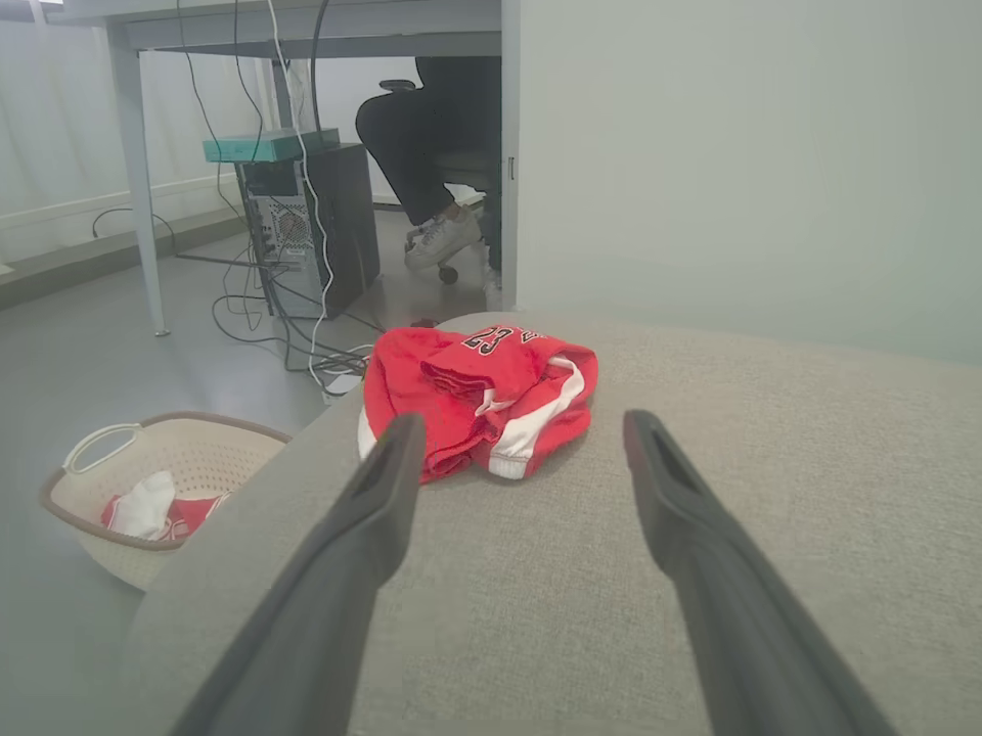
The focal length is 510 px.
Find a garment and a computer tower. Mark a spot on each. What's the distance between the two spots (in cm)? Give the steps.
Garment: pixel (478, 400), depth ≈ 34.1 cm
Computer tower: pixel (308, 224), depth ≈ 136.1 cm
Offset across the image ≈ 72.8 cm
Depth offset = 136.1 - 34.1 = 102.0 cm
Total distance = √(offset across the image² + depth offset²) = √(72.8² + 102.0²) = 125.3 cm
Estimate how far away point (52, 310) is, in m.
1.637
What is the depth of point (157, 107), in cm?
217.8
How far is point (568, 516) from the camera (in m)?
0.299
